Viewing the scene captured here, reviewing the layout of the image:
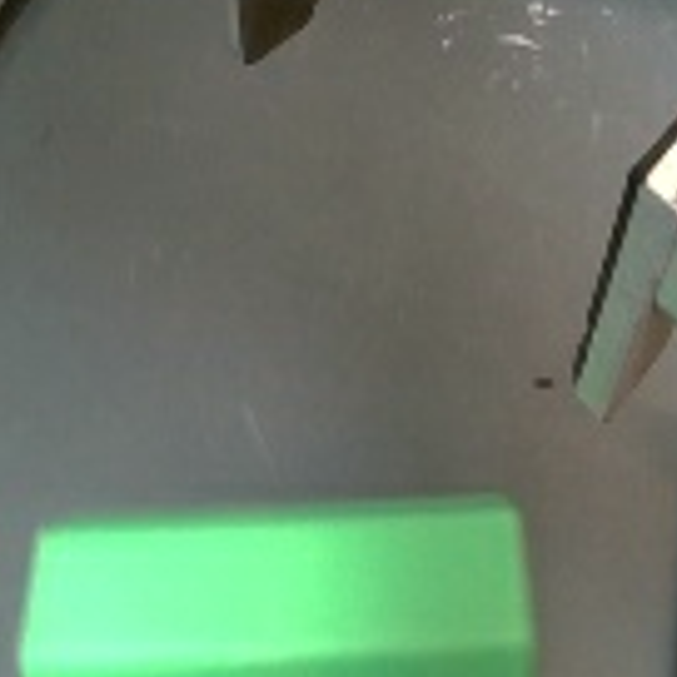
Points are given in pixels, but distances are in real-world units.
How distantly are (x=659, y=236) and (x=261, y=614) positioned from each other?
9.2cm

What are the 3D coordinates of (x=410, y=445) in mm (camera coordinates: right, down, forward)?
(20, 21, 209)

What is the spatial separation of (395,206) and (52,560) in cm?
12.9

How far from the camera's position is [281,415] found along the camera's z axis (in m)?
0.215

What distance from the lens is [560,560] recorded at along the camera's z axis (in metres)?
0.194

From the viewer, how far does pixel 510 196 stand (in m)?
0.242

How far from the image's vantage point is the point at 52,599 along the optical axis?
159 mm

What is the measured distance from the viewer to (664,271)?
0.381ft

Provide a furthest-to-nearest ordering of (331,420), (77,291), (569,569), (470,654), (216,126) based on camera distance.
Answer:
(216,126)
(77,291)
(331,420)
(569,569)
(470,654)

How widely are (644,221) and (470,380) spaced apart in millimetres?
104

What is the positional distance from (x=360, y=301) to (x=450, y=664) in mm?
96

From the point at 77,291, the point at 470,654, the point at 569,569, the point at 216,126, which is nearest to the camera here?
the point at 470,654

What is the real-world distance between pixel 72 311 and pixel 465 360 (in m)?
0.115

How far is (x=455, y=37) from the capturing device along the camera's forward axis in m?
0.272

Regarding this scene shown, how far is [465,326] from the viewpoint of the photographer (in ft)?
0.732

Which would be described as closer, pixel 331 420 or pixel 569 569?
pixel 569 569

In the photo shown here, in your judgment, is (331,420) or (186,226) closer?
(331,420)

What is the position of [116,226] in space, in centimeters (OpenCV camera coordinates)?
(-6.8, -2.6, 24.4)

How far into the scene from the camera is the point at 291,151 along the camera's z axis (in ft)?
0.832

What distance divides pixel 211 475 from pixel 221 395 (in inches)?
0.71

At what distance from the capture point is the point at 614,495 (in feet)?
0.656

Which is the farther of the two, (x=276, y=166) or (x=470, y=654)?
(x=276, y=166)

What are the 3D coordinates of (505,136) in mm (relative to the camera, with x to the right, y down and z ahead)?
(55, -49, 252)
